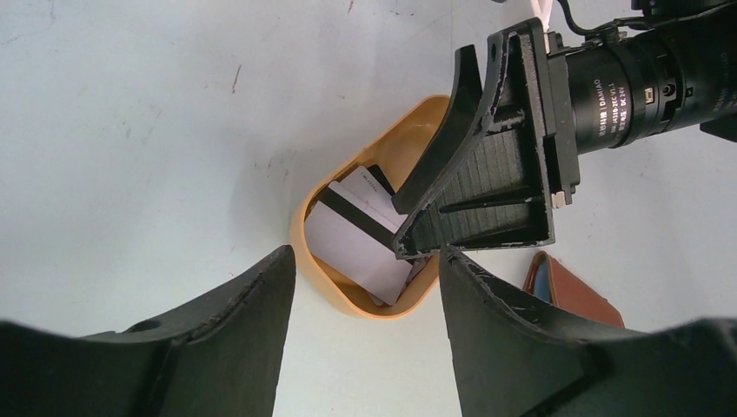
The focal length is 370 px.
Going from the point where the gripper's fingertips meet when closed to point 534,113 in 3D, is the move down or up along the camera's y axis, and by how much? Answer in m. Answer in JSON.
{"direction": "up", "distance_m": 0.061}

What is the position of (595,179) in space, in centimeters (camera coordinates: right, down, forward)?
(26.0, -3.5, 42.8)

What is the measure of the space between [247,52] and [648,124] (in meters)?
0.267

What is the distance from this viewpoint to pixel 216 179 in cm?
25.2

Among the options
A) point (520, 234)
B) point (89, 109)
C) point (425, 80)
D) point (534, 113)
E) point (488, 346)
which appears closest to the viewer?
point (488, 346)

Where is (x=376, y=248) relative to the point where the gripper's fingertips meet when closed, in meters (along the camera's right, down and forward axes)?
(0.006, 0.010, 0.121)

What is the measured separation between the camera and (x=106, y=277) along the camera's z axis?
21.2 centimetres

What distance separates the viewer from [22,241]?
0.659ft

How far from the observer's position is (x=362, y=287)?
0.858 ft

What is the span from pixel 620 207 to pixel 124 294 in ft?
1.607

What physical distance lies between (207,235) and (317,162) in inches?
3.77

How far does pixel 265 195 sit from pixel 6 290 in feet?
0.475

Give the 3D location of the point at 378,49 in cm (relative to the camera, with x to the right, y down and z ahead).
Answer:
(0.7, -14.7, 34.2)

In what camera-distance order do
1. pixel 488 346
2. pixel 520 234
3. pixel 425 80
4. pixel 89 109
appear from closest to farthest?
pixel 488 346, pixel 520 234, pixel 89 109, pixel 425 80

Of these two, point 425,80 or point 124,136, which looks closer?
point 124,136

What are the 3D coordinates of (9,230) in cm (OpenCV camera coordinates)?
(-19.5, 1.1, 20.0)

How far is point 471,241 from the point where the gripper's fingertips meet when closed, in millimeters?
72

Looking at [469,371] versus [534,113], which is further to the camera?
[534,113]

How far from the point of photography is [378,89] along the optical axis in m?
0.330

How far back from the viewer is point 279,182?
27.0 centimetres

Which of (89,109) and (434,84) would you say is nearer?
(89,109)

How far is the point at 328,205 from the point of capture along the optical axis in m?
0.263

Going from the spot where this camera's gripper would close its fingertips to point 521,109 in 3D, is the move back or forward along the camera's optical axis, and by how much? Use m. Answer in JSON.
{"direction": "forward", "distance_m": 0.019}

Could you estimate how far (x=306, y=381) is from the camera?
0.242 metres

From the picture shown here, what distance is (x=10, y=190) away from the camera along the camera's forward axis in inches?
8.04

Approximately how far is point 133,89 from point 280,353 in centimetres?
21.6

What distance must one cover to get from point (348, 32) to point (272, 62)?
8.2cm
